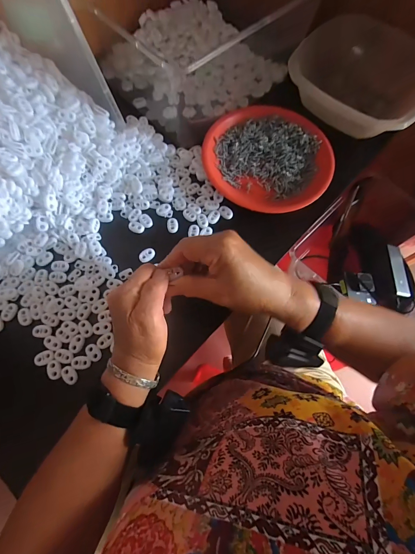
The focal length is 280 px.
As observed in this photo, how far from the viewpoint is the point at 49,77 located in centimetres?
37.3

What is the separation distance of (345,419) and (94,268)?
330mm

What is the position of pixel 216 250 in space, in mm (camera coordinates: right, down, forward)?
(8, -25, 265)

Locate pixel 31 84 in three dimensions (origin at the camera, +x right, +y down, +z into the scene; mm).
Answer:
(-229, -250, 366)

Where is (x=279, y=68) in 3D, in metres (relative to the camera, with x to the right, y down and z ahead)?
(0.129, -0.372, 0.502)

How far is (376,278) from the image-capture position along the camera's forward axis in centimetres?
67.2

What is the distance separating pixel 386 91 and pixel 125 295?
0.543 metres

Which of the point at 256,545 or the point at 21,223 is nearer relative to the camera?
the point at 256,545

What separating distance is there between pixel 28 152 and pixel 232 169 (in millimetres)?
279

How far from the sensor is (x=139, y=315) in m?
0.259

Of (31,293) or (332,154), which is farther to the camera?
(332,154)

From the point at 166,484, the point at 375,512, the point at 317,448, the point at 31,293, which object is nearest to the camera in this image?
the point at 375,512

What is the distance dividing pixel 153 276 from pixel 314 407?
19.2cm

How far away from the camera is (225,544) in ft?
0.597

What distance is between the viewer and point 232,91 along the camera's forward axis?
492 mm

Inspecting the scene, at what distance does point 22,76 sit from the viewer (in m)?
0.364

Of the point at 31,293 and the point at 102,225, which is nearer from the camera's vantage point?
the point at 31,293

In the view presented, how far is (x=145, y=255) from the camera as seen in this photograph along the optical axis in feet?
1.269

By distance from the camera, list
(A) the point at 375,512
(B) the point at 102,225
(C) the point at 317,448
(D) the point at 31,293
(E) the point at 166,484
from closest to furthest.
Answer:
(A) the point at 375,512, (C) the point at 317,448, (E) the point at 166,484, (D) the point at 31,293, (B) the point at 102,225

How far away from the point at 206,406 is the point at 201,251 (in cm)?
21.5

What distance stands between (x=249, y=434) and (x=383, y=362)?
0.165 metres

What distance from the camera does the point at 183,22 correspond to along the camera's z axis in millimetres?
520

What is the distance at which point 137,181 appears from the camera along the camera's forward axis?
418 mm
